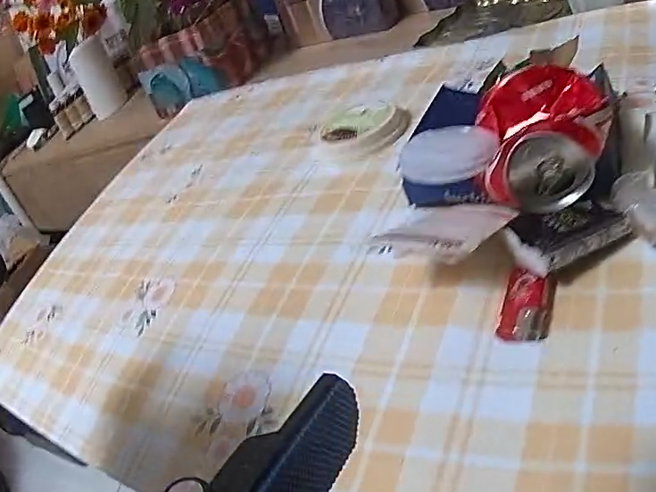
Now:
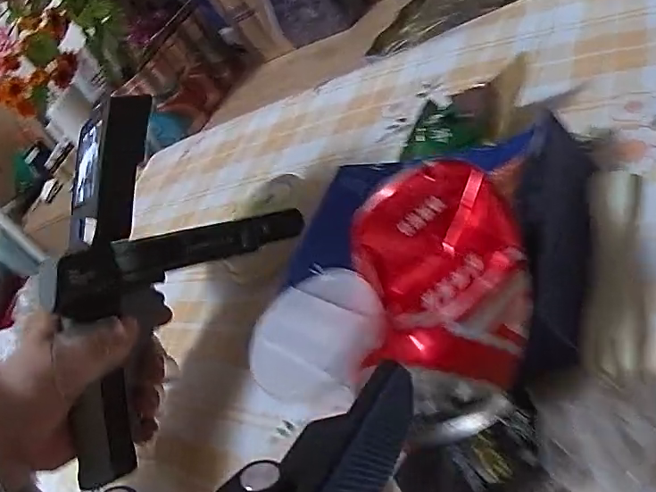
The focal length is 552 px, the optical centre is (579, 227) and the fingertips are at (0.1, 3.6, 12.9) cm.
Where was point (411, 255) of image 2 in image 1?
[524, 113]
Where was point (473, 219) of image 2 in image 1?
[575, 88]
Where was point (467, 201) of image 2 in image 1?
[569, 84]
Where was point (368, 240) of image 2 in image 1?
[493, 104]
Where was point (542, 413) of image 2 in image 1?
[602, 203]
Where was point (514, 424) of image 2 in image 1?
[586, 205]
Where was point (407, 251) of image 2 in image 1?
[522, 110]
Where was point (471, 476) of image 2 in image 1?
[560, 227]
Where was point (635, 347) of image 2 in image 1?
[653, 184]
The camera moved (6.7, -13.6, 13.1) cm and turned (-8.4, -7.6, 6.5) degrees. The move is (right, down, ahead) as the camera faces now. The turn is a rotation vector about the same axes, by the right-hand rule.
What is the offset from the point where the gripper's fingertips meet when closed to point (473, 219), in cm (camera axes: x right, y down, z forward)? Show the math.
In image 1: (575, 88)
Lens distortion: small
Corrected for the turn = (575, 88) rotated by (8.4, 7.6, -6.5) degrees = (629, -6)
Disparity in y = -6 − 219 = -225 px
Pixels from centre = -6 − 227 = -233 px
Depth = (focal length × move down − pixels from centre × move ahead) ÷ disparity = (552 × (-13.6) − (-233) × 13.1) ÷ (-225) = (-7507.2 − (-3052.3)) ÷ (-225) = -4454.9 ÷ (-225) = 19.8 cm
Right of the camera = (x − centre x) × depth ÷ focal length = (473 − 579) × 19.8 ÷ 552 = -3.8 cm
Down from the camera = (y − centre y) × depth ÷ focal length = (219 − 227) × 19.8 ÷ 552 = -0.3 cm
From the fingertips = (right, down, depth) − fingertips = (-3.8, -0.3, 19.8) − (0.1, 3.6, 12.9) = (-3.9, -3.9, 6.9) cm
Is that point where the fingertips would close? no
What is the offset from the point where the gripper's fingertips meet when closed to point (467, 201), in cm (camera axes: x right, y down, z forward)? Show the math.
In image 1: (569, 84)
Lens distortion: small
Corrected for the turn = (569, 84) rotated by (8.4, 7.6, -6.5) degrees = (622, -9)
Disparity in y = -9 − 201 = -210 px
Pixels from centre = -9 − 227 = -236 px
Depth = (focal length × move down − pixels from centre × move ahead) ÷ disparity = (552 × (-13.6) − (-236) × 13.1) ÷ (-210) = (-7507.2 − (-3091.6)) ÷ (-210) = -4415.6 ÷ (-210) = 21.0 cm
Right of the camera = (x − centre x) × depth ÷ focal length = (467 − 579) × 21.0 ÷ 552 = -4.3 cm
Down from the camera = (y − centre y) × depth ÷ focal length = (201 − 227) × 21.0 ÷ 552 = -1.0 cm
From the fingertips = (right, down, depth) − fingertips = (-4.3, -1.0, 21.0) − (0.1, 3.6, 12.9) = (-4.4, -4.6, 8.1) cm
Is that point where the fingertips would close? no
